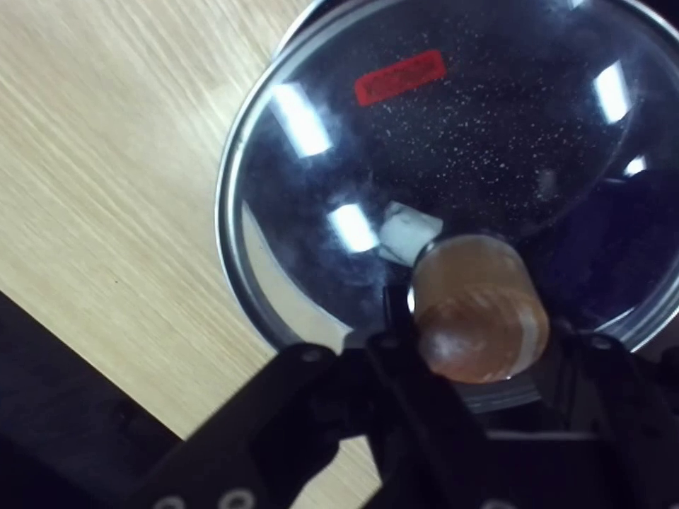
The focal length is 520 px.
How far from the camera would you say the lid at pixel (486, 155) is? 17.3 cm
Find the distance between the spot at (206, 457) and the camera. 8.9 cm
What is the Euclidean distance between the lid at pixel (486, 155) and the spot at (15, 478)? 223.6 cm
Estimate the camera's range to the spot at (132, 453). 171.8 cm
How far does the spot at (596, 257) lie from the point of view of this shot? 18.3 cm
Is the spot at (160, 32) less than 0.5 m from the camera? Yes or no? yes
